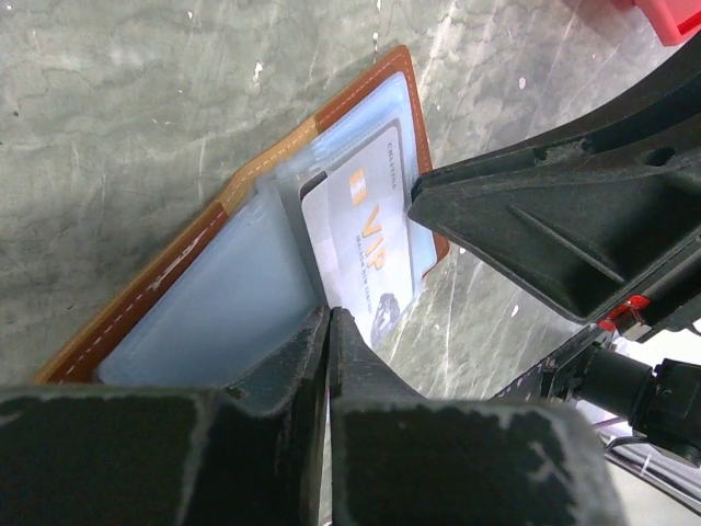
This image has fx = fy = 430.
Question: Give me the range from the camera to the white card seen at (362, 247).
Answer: 0.159 m

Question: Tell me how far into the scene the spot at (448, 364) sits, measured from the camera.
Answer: 0.267 m

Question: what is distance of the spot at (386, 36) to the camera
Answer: 0.156 m

